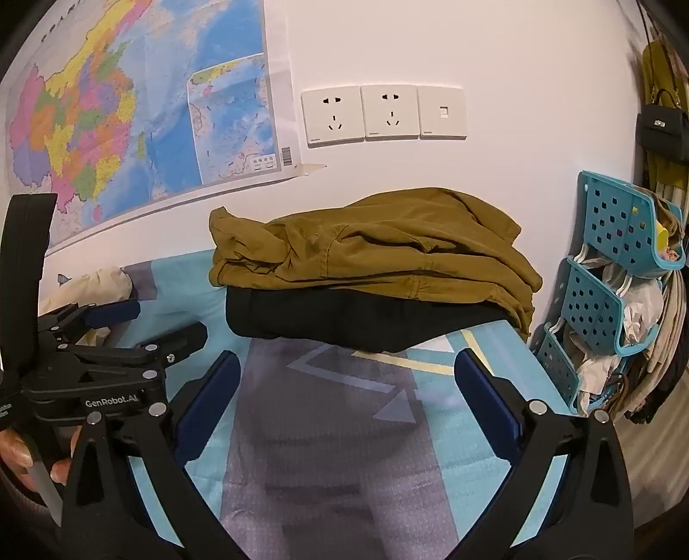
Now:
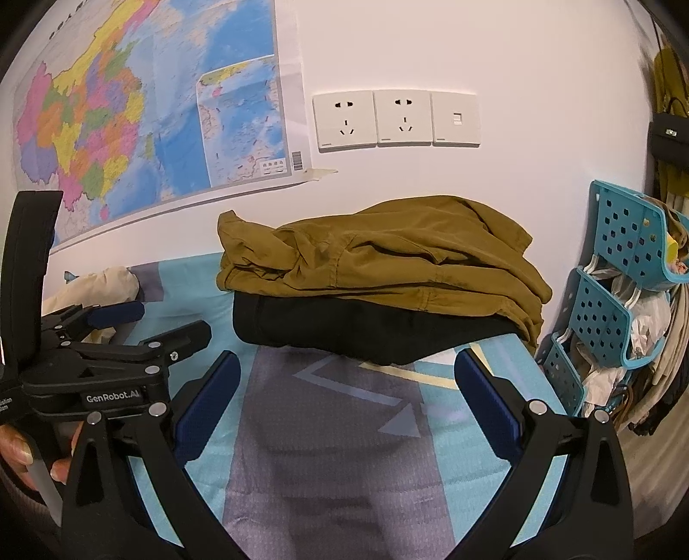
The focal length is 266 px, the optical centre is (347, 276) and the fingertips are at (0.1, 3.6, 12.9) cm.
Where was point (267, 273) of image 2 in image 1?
[259, 267]
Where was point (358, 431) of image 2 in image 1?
[353, 419]
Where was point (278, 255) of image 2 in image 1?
[269, 249]
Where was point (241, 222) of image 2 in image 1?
[232, 218]
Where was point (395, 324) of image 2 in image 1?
[386, 312]
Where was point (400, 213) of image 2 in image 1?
[389, 205]
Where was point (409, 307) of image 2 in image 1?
[400, 295]
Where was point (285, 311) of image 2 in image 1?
[278, 303]
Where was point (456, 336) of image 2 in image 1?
[447, 323]
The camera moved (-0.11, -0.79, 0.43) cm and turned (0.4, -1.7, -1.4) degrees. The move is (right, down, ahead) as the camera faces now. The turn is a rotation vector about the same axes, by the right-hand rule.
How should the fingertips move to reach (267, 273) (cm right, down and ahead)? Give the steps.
In image 1: (259, 267)
Lens distortion: small
Corrected for the turn = (259, 267) rotated by (-0.4, 1.7, 1.4) degrees = (268, 267)
Shift in y = 267 - 273 = -6 px, too small to triangulate
Depth by eye ≈ 32.3 cm
Right of the camera ≈ -10.0 cm
Down from the camera ≈ -0.4 cm
From the fingertips = (right, down, depth) - fingertips = (-10.0, -0.4, 32.3) - (0.1, 3.6, 12.9) = (-10.1, -4.0, 19.4) cm
Would closing now pinch that exact spot? no
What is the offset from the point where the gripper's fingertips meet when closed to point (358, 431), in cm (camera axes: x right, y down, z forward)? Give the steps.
In image 1: (353, 419)
Lens distortion: too large to triangulate
Depth by eye ≈ 18.4 cm
Right of the camera ≈ 0.9 cm
Down from the camera ≈ 12.2 cm
From the fingertips = (right, down, depth) - fingertips = (0.9, 12.2, 18.4) - (0.1, 3.6, 12.9) = (0.8, 8.6, 5.5) cm
Would closing now pinch that exact spot? no
